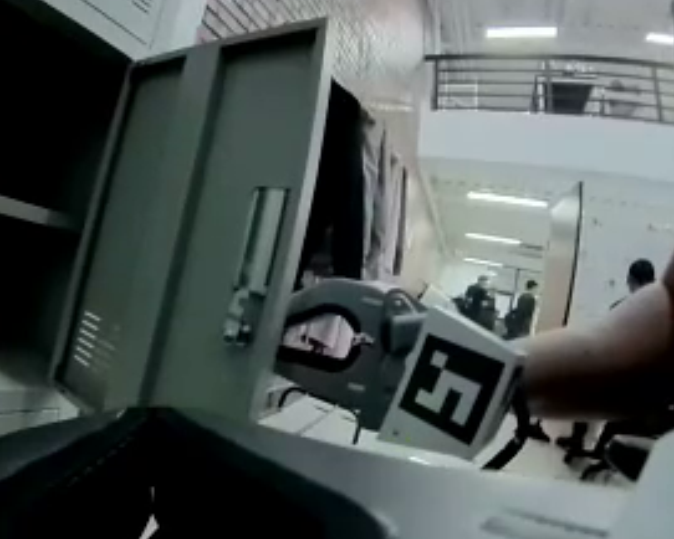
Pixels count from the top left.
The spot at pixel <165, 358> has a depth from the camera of 0.34 m.
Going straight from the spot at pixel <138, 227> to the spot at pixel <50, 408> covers 0.25 m.
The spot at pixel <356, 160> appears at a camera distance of 1.44 m.
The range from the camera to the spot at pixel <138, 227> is 0.37 m.
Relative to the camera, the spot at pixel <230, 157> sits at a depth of 0.35 m.
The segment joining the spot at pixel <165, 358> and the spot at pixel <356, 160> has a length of 1.23 m.
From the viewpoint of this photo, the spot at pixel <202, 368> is 0.33 m away.
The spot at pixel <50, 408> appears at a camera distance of 0.34 m.
